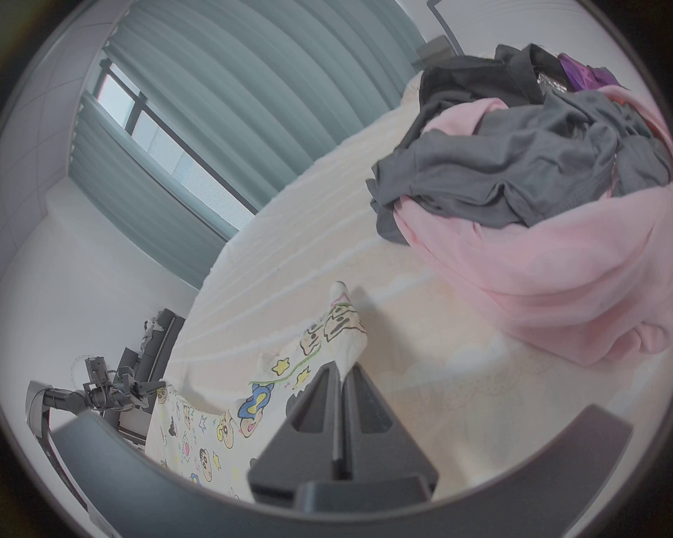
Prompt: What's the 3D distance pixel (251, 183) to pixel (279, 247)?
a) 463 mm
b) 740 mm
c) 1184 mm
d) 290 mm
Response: c)

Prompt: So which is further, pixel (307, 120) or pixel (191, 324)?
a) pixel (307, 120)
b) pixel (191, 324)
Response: a)

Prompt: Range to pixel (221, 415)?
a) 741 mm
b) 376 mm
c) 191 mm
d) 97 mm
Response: c)

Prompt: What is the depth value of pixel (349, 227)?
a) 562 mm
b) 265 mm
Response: b)

